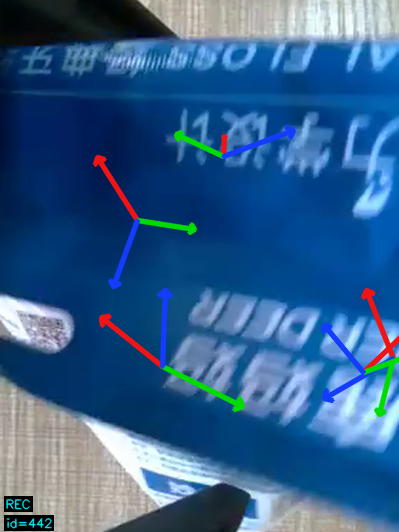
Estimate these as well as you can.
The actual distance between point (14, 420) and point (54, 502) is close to 1.6 inches.
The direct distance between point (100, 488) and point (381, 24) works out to 9.2 inches.
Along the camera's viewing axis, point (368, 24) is 7.9 inches out.
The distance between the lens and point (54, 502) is 7.9 inches.
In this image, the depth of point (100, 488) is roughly 7.9 inches.
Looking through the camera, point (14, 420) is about 8.0 inches away.
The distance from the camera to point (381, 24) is 7.9 inches.
